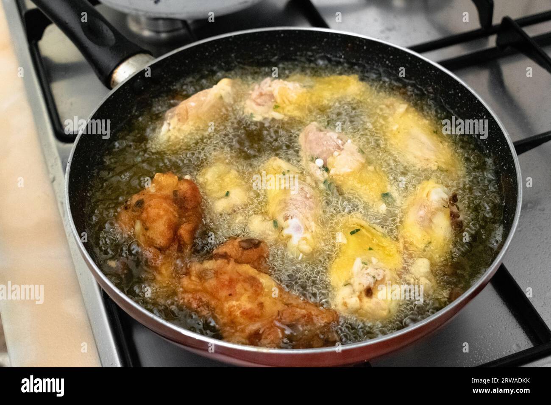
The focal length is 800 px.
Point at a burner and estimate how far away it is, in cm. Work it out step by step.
Position in the image: (157, 28)
Opposite edges: (128, 23), (187, 32)
Span in pixels = √((187 - 128)² + (32 - 23)²) = 60 px
Real span ≈ 5.3 cm
Depth = focal length · real span / span in pixels = 800 · 5.3 / 60 = 70.7 cm
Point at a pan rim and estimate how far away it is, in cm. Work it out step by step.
Position in the image: (310, 350)
Opposite edges: (71, 225), (518, 212)
Span in pixels = √((518 - 71)² + (225 - 212)²) = 447 px
Real span ≈ 26.6 cm
Depth = focal length · real span / span in pixels = 800 · 26.6 / 447 = 47.6 cm
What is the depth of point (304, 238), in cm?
53.4
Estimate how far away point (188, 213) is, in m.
0.540
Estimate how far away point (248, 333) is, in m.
0.500
